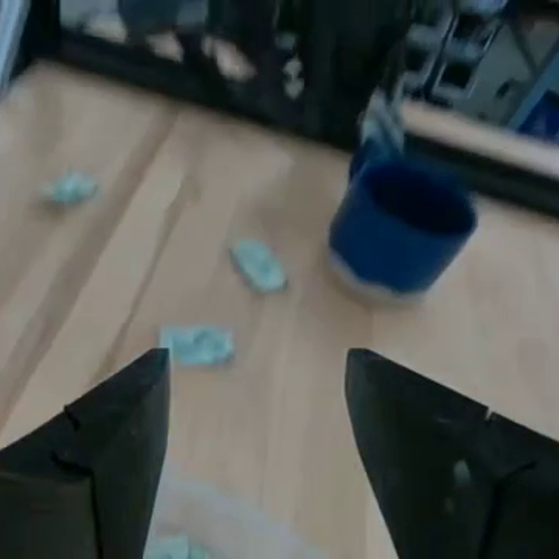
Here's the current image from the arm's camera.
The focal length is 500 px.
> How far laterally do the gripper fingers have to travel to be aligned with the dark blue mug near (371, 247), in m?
0.119 metres right.
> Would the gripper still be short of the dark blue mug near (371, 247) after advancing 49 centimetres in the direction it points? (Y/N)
N.
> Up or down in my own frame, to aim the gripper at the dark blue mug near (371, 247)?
Down.
